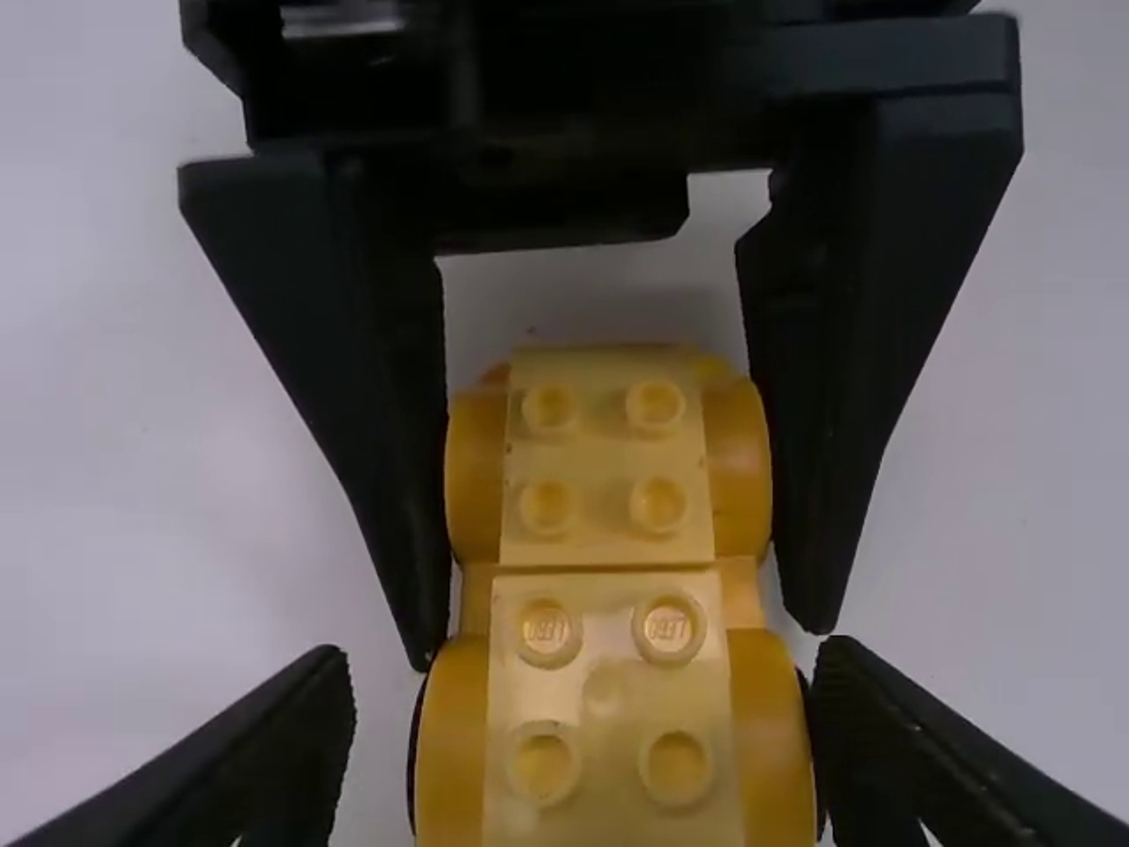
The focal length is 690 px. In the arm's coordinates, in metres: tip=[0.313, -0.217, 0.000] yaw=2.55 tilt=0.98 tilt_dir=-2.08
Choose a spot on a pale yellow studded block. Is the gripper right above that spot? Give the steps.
Pale yellow studded block: pixel (605, 480)
Where the gripper would land: (583, 680)
Error right in the picture ~ 0.004 m
Error up in the picture ~ 0.028 m
Picture right, in the arm's axes = (cos(yaw), sin(yaw)) = (cos(2.55), sin(2.55)) = (-0.830, 0.558)
Picture up, in the arm's axes = (-sin(yaw), cos(yaw)) = (-0.558, -0.830)
Move = error right * picture right + error up * picture up = 0.004 * (-0.830, 0.558) + 0.028 * (-0.558, -0.830) = (-0.019, -0.021) m
Goal = tip + move = (0.313, -0.217) + (-0.019, -0.021) = (0.294, -0.238) m
Distance to move = sqrt((-0.019)**2 + (-0.021)**2) = 0.028 m
Lined up (within 0.02 m)? 0.028 >= 0.02, so no
